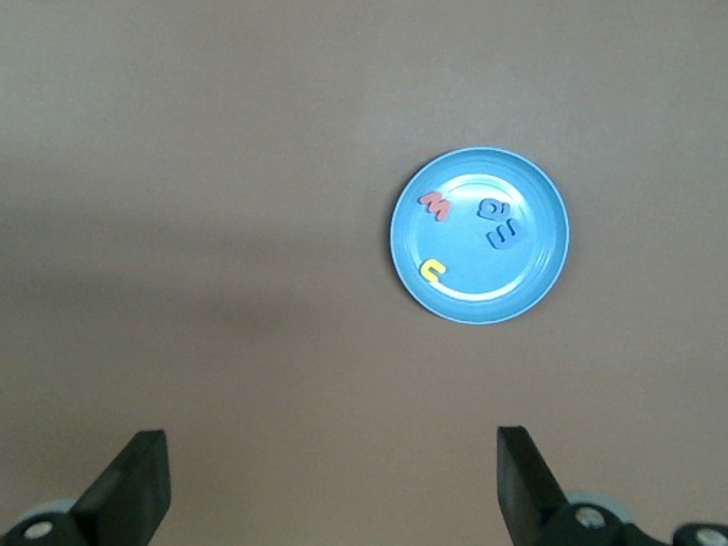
teleop here, will the blue plate fit between the pads at 5 inches open? Yes or no?

No.

